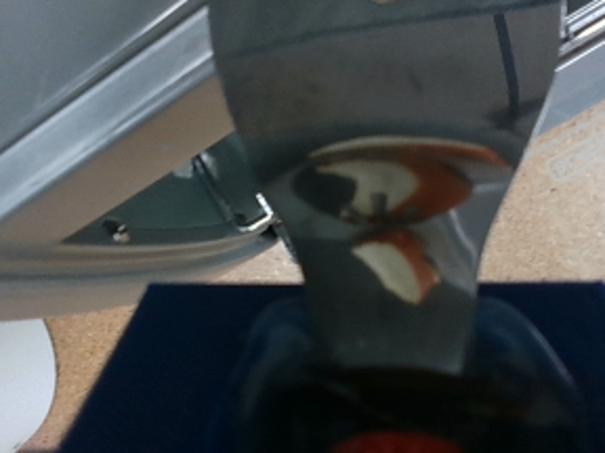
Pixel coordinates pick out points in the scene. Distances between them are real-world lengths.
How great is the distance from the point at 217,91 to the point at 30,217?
0.047 m

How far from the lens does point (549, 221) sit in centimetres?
33.2

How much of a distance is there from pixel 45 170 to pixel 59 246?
0.034 m

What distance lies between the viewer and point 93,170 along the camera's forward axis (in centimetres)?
12.2

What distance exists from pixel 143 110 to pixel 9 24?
2.7 centimetres

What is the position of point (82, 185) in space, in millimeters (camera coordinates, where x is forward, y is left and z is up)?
(125, 42, 8)

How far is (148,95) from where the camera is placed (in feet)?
0.363

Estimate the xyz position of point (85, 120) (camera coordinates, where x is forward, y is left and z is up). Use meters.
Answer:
(0.114, 0.038, 0.019)

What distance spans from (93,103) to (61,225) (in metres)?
0.036

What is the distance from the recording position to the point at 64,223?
138mm

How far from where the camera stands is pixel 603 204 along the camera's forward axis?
32.4 cm

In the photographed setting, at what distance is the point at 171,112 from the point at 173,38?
1.3cm

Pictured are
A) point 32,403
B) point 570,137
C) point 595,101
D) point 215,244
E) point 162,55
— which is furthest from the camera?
point 32,403

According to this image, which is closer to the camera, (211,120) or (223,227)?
(211,120)

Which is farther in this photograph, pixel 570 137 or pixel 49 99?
pixel 570 137

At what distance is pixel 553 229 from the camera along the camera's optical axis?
0.332 m

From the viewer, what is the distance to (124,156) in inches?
4.78

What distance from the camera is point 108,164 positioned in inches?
4.80

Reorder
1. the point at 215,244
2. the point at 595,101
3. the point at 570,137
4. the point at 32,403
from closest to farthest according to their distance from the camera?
1. the point at 215,244
2. the point at 595,101
3. the point at 570,137
4. the point at 32,403

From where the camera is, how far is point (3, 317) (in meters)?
0.154

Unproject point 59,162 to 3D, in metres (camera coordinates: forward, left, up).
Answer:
(0.118, 0.044, 0.012)

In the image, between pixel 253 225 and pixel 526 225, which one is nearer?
pixel 253 225
